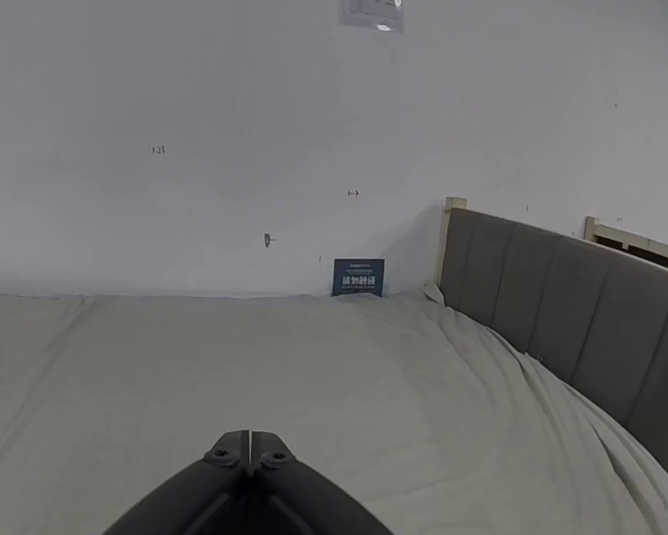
Give me the depth of the spot at pixel 211,108. Report lengths in centimetres. 100.2 cm
Estimate depth: the spot at pixel 18,194. Report lengths in centimetres. 88.0 cm
Distance of the spot at pixel 367,477 from the lens (centimetres)? 45.1 cm
What's the distance to the spot at pixel 401,164 from the camera position (centimetres)? 120.1 cm
What's the depth of the spot at pixel 24,142 in this frame (centimetres)? 84.7 cm
what is distance of the spot at pixel 35,272 to the camera
Report lengths in centimetres. 95.4 cm
